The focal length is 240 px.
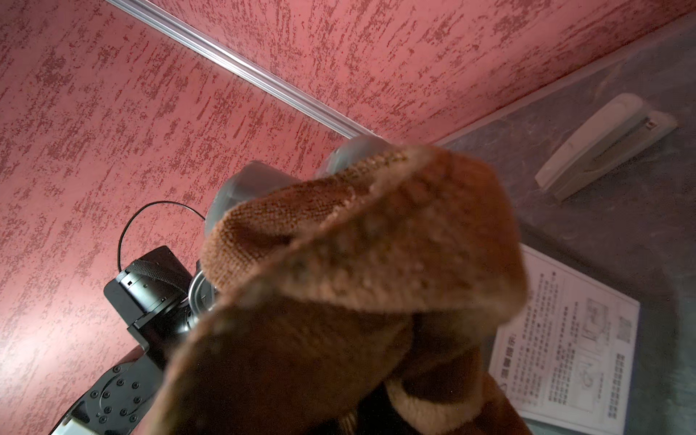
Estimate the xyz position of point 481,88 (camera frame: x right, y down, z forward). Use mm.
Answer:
(245, -206, 433)

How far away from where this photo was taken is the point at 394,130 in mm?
651

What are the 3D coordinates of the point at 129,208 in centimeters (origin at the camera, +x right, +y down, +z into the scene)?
(-46.4, -0.9, 52.9)

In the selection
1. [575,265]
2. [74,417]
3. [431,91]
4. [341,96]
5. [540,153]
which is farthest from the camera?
[341,96]

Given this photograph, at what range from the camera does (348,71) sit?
0.512m

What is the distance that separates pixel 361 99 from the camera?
1.913 feet

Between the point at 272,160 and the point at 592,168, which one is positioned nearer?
the point at 592,168

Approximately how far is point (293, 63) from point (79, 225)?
0.551 meters

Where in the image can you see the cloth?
[357,264]

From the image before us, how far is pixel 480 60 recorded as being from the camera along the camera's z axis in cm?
38.3

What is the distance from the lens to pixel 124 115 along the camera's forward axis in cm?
53.8

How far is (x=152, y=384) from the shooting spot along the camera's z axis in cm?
24.7

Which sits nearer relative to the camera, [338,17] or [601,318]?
[601,318]

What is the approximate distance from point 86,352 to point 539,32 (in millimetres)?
930

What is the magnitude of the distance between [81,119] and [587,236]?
869 mm

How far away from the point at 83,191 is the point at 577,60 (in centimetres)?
89.3

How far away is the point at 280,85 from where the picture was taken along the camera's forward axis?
63.0 cm

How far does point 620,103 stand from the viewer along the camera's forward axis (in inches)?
8.80
